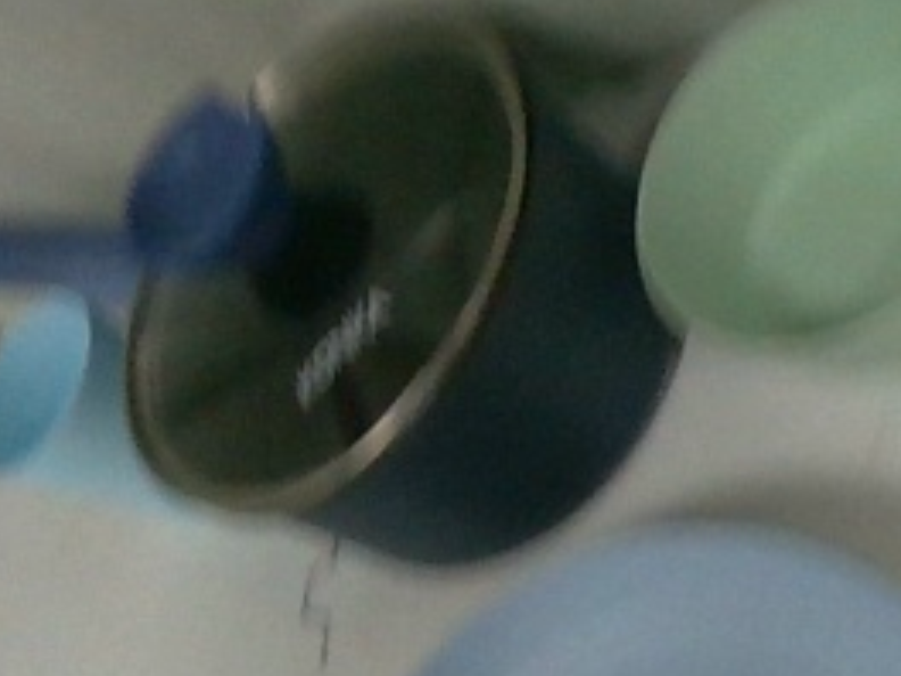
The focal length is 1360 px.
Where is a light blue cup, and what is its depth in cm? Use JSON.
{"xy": [46, 425], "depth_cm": 47.7}
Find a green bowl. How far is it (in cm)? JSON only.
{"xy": [841, 179], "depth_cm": 39.1}
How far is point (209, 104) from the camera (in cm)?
38.3
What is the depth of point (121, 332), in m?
0.460
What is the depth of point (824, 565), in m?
0.328
